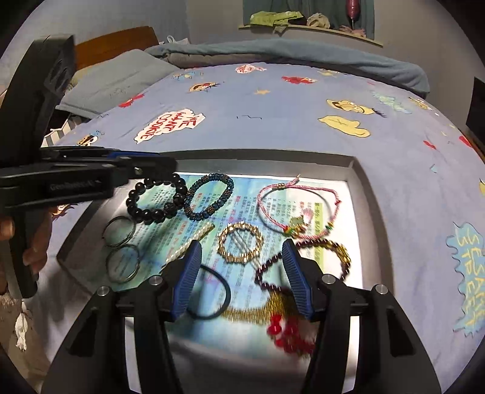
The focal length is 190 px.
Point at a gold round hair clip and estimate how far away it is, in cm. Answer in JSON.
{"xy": [248, 256], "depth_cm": 14.8}
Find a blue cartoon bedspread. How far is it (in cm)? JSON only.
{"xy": [339, 121], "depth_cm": 30.1}
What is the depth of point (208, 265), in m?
0.147
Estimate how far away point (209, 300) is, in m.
0.125
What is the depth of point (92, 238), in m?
0.173
